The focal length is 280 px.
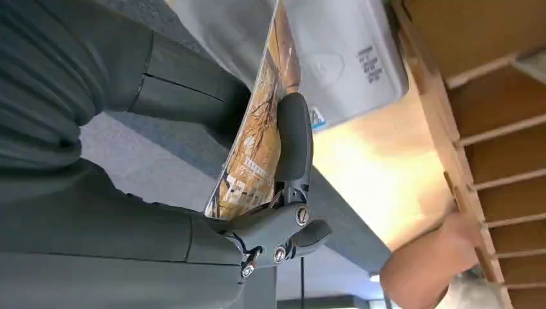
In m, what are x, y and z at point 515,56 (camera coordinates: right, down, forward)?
(0.085, -0.035, 0.097)

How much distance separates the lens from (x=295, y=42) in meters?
0.140

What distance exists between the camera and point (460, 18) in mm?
114

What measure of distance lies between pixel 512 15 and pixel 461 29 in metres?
0.016

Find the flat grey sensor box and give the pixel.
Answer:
(348, 58)

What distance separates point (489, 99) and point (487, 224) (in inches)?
2.40

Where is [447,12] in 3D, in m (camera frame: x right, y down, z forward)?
(0.075, -0.062, 0.118)

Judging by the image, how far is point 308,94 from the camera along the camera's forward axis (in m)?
0.165

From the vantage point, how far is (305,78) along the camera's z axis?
0.156 meters

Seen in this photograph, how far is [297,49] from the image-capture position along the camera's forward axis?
0.470 feet

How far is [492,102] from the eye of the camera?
0.120 metres

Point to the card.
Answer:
(254, 148)

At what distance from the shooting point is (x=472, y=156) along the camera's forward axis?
133 millimetres

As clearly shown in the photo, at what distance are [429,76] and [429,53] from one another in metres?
0.012

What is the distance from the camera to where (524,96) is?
0.114 metres
